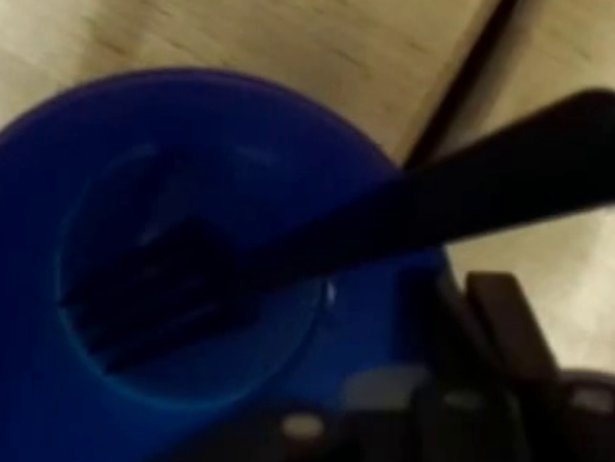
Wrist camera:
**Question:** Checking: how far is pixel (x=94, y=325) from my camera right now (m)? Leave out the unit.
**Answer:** 0.184

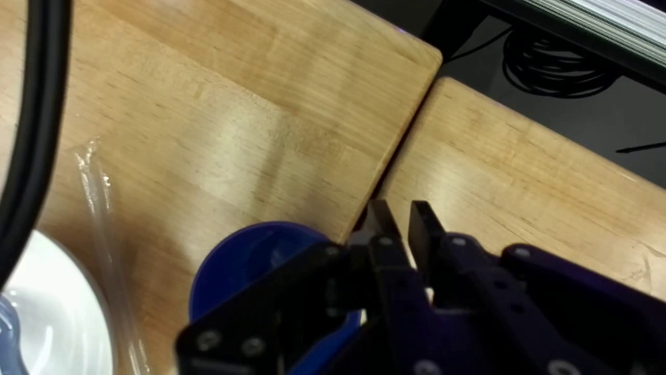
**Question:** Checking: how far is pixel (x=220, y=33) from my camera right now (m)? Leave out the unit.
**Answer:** 0.281

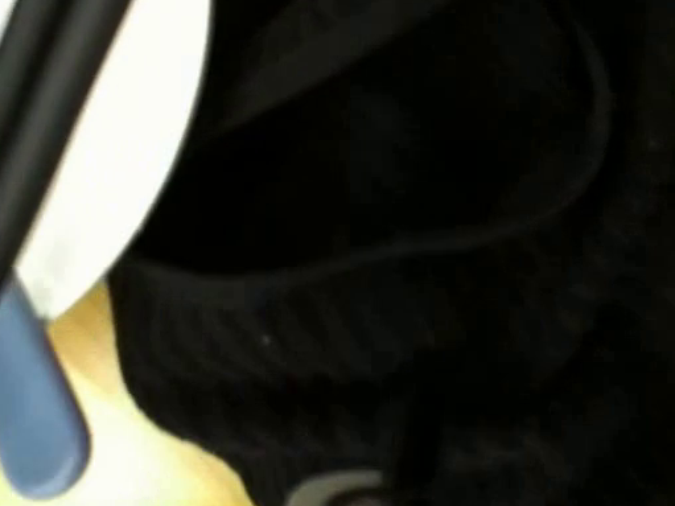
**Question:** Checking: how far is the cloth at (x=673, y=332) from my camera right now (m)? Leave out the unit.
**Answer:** 0.238

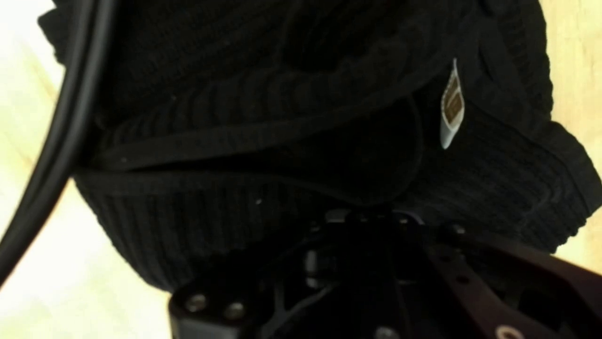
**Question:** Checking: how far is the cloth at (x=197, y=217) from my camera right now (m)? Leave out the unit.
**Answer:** 0.129

